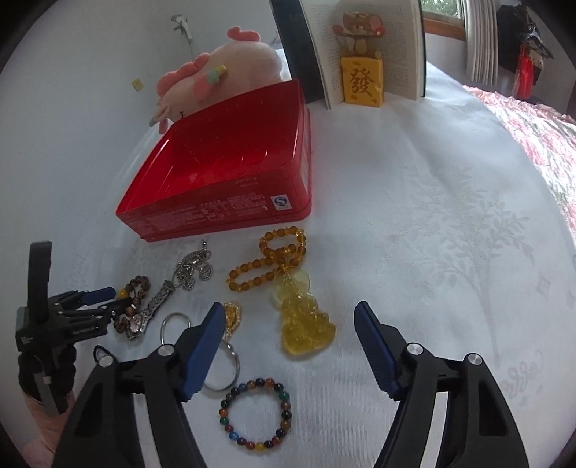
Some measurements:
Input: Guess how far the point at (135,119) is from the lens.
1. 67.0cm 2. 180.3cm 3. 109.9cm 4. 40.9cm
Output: 3
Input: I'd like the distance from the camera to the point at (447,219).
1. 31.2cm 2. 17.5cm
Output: 2
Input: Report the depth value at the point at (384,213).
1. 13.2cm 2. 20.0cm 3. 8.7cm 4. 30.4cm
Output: 2
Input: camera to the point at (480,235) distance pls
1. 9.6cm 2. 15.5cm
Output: 2
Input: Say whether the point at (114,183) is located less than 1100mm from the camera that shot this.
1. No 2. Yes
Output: 2
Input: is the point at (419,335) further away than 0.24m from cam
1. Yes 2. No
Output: 2
